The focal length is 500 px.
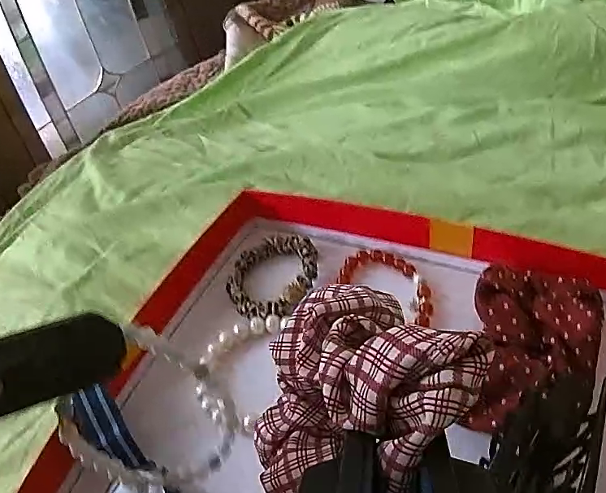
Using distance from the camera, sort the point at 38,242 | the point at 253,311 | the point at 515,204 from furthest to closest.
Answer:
the point at 38,242 > the point at 515,204 > the point at 253,311

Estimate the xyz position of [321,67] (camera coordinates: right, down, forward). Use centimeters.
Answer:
(1.5, -18.9, 50.7)

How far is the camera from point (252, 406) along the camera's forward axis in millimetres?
235

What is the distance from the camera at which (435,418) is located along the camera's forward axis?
9.2 centimetres

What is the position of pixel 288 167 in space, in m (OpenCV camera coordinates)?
(-0.012, -0.061, 0.381)

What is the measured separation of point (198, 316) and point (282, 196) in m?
0.091

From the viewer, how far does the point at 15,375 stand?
0.343 feet

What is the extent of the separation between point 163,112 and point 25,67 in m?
0.476

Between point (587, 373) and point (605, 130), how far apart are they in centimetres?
25.7

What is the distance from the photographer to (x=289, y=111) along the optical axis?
1.566 feet

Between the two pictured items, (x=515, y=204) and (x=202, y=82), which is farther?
(x=202, y=82)

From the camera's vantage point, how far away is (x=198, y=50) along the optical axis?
104.7 cm

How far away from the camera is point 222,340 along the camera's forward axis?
26.3 cm

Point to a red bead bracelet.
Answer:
(388, 268)

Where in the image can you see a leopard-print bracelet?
(270, 280)

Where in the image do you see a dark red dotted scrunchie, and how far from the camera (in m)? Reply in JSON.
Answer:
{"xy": [547, 320], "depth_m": 0.199}

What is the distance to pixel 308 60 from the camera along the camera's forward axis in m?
0.526

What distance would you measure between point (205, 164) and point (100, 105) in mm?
653

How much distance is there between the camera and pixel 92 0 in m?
0.839

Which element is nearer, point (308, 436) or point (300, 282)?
point (308, 436)
